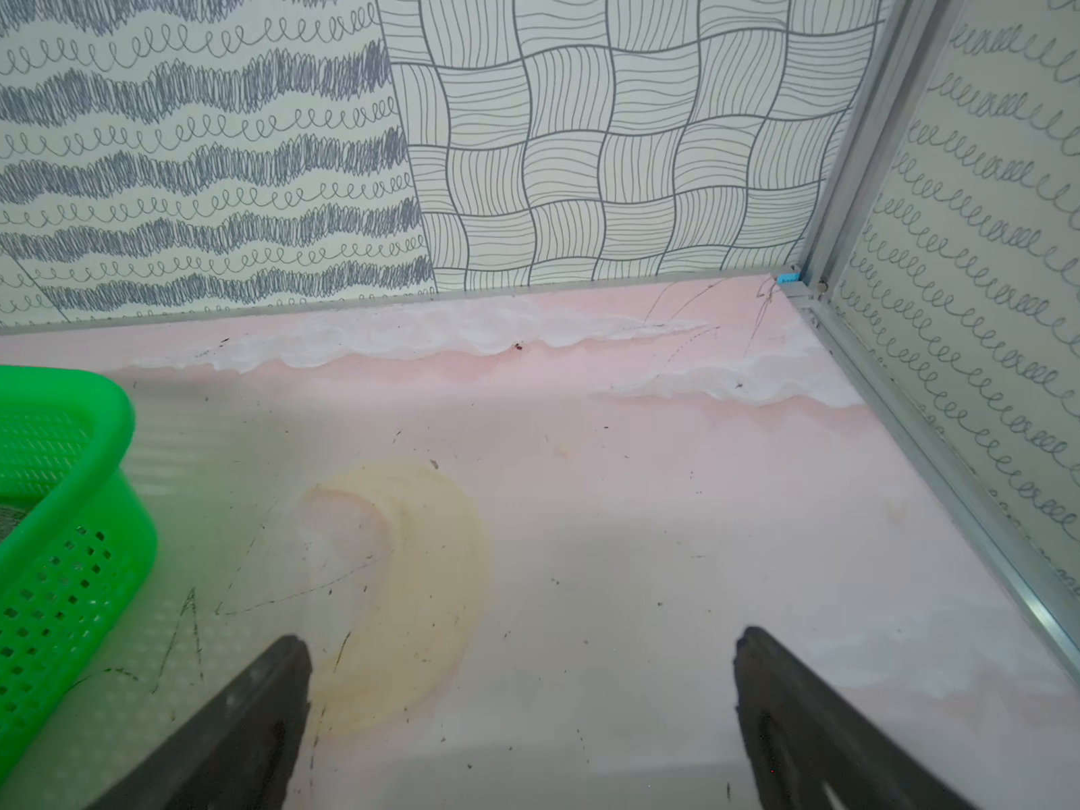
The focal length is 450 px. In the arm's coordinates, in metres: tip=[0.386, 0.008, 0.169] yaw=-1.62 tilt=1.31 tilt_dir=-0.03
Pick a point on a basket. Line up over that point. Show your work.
Basket: at (15, 434)
Spot straight below the gripper: (544, 800)
Gap right in the picture ≈ -0.306 m
Gap up in the picture ≈ 0.145 m
Picture right, in the arm's axes = (cos(yaw), sin(yaw)) = (cos(-1.62), sin(-1.62)) = (-0.049, -0.999)
Picture up, in the arm's axes = (-sin(yaw), cos(yaw)) = (0.999, -0.049)
Move = gap right * picture right + gap up * picture up = -0.306 * (-0.049, -0.999) + 0.145 * (0.999, -0.049) = (0.160, 0.299) m
Target = tip + move = (0.386, 0.008) + (0.160, 0.299) = (0.546, 0.307) m
Length of the move = sqrt(0.160^2 + 0.299^2) = 0.339 m
Lined up before the move (within 0.02 m)? 0.339 >= 0.02, so no
